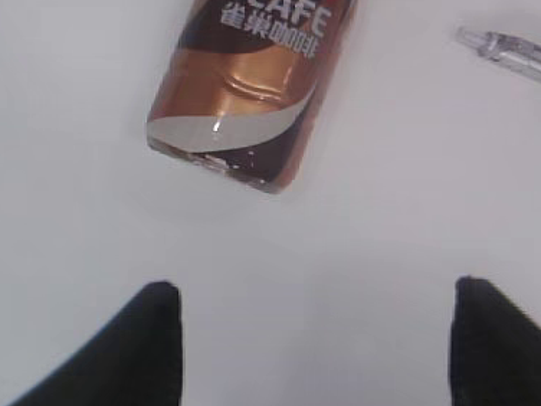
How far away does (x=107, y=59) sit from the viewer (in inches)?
11.38

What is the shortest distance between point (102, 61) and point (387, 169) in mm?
126

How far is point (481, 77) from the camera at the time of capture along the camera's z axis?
294 millimetres

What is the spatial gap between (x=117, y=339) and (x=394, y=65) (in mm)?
221

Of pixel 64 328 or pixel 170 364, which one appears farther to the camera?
pixel 64 328

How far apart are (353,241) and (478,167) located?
6.2 centimetres

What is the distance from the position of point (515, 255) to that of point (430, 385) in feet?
0.214

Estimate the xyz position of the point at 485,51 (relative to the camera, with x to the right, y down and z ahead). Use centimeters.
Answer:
(9.0, -6.3, 28.8)

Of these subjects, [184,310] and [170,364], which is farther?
[184,310]

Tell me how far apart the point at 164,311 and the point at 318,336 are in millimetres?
199

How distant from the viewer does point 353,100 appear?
0.963 feet

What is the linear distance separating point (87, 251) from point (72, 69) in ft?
0.242

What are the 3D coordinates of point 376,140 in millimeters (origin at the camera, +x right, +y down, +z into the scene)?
(45, -26, 295)

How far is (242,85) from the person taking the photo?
0.233 meters

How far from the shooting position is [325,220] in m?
0.297

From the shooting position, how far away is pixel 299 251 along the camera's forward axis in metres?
0.297

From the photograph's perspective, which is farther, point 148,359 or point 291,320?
point 291,320

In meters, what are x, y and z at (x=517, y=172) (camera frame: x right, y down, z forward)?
(0.105, -0.013, 0.298)

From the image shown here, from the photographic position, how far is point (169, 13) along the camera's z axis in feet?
0.946

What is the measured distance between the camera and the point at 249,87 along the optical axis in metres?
0.233

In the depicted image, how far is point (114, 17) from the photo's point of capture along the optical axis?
28.8 centimetres
